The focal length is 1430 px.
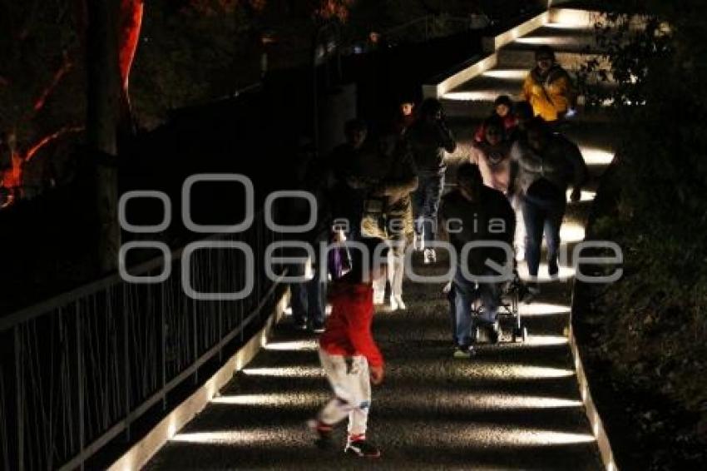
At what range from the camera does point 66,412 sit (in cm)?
941

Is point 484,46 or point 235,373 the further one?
point 484,46

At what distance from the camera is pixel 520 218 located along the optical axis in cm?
1545

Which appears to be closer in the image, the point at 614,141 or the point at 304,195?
the point at 304,195

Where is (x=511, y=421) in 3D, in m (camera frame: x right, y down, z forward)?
(1.25, 1.47, 11.27)

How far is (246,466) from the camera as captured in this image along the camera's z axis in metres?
10.2

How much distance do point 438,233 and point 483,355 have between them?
4.23 m

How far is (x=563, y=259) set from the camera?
1639 cm

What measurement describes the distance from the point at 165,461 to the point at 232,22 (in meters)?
31.4

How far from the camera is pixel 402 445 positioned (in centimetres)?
1068

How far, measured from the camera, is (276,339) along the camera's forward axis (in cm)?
1413

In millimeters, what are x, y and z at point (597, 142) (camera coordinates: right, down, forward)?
(3652, -1387, 21359)

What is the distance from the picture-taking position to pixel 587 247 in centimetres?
1548

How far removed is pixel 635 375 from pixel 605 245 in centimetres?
361

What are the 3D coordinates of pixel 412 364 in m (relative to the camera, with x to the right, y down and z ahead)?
(0.54, 1.16, 12.87)

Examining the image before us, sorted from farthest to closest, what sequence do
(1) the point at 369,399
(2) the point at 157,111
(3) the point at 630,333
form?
(2) the point at 157,111 → (3) the point at 630,333 → (1) the point at 369,399

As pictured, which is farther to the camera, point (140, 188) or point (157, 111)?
point (157, 111)

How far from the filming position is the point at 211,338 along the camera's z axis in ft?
41.8

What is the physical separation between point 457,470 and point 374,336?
380 cm

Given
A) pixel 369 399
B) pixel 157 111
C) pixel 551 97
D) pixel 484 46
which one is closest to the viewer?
pixel 369 399

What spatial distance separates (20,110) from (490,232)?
27.4 metres

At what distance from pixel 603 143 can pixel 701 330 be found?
9.97 meters

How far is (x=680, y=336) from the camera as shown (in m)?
12.0
